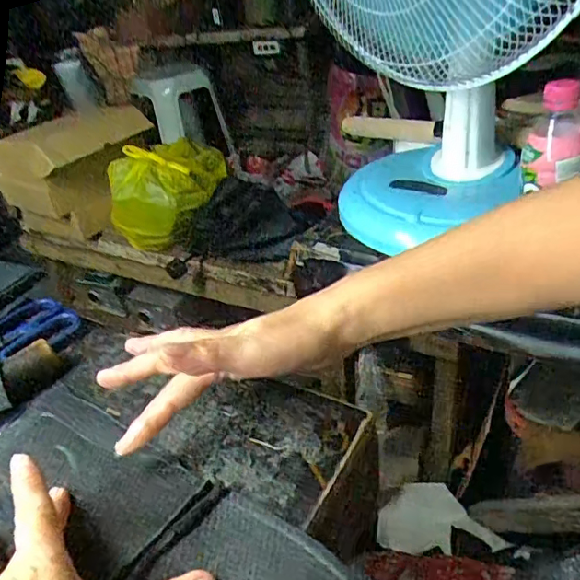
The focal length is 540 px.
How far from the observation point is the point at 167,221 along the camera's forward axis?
1.09 m

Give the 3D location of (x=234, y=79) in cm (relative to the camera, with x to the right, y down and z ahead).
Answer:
(-26.5, -100.2, 257.5)

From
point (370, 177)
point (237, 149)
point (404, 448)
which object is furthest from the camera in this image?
point (237, 149)

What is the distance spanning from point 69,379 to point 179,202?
693 mm

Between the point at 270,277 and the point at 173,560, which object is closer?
the point at 173,560

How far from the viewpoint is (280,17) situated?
2123mm

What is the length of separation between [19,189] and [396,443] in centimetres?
103.6

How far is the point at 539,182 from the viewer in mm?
522

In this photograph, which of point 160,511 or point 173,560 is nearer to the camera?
point 173,560

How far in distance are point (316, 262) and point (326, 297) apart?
0.40m

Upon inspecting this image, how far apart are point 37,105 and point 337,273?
226.4 centimetres

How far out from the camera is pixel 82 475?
0.34 m

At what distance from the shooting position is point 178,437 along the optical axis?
1.179 ft

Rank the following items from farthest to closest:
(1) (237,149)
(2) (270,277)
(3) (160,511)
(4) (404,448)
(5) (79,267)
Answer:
(1) (237,149) > (5) (79,267) > (4) (404,448) > (2) (270,277) > (3) (160,511)

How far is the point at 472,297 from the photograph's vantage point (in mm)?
328

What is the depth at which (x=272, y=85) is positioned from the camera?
2.49m

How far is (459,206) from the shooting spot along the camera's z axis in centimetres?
65.6

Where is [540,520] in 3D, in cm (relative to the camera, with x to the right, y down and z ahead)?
(40.6, 37.3, 87.5)

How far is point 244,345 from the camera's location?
30.4cm

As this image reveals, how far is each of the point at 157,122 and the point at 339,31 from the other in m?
1.83

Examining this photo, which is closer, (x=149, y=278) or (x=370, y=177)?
(x=370, y=177)

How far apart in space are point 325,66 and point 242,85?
580 mm

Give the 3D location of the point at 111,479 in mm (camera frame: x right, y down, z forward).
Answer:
(-111, 118, 338)
